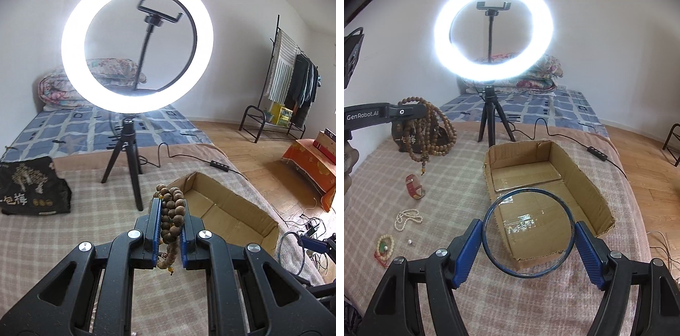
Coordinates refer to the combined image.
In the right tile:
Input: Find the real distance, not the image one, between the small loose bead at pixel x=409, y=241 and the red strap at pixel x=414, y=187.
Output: 11.9 cm.
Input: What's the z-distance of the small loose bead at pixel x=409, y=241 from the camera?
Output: 23.7 cm.
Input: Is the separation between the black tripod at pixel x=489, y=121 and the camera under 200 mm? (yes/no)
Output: No.
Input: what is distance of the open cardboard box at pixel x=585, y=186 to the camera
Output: 28.2 cm.
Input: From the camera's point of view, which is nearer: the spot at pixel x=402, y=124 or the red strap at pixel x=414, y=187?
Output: The red strap at pixel x=414, y=187.
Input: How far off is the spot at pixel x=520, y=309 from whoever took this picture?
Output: 15.9 cm.
